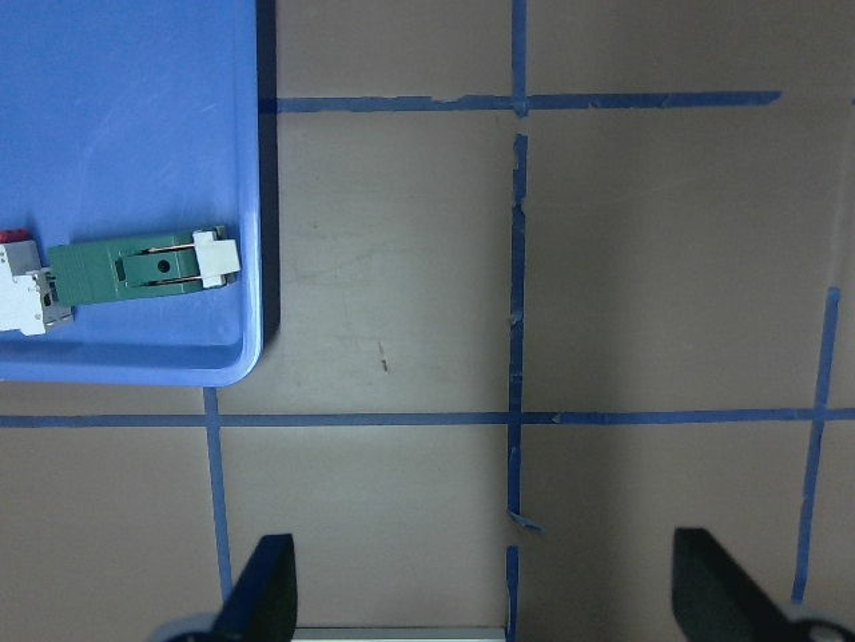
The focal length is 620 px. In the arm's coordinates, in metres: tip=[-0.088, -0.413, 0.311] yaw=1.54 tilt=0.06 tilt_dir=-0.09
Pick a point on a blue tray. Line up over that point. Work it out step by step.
Blue tray: at (128, 96)
Going straight down, the gripper lands at: (451, 327)
Offset right in the picture ≈ -0.227 m
Offset up in the picture ≈ 0.173 m
Picture right, in the arm's axes = (cos(yaw), sin(yaw)) = (cos(1.54), sin(1.54)) = (0.031, 1.000)
Picture up, in the arm's axes = (-sin(yaw), cos(yaw)) = (-1.000, 0.031)
Move = offset right · picture right + offset up · picture up = -0.227 · (0.031, 1.000) + 0.173 · (-1.000, 0.031) = (-0.180, -0.222) m
New position = tip + move = (-0.088, -0.413) + (-0.180, -0.222) = (-0.268, -0.635) m
Distance to move = √((-0.180)² + (-0.222)²) = 0.286 m
Lined up to begin with (within 0.02 m)? 0.286 ≥ 0.02, so no
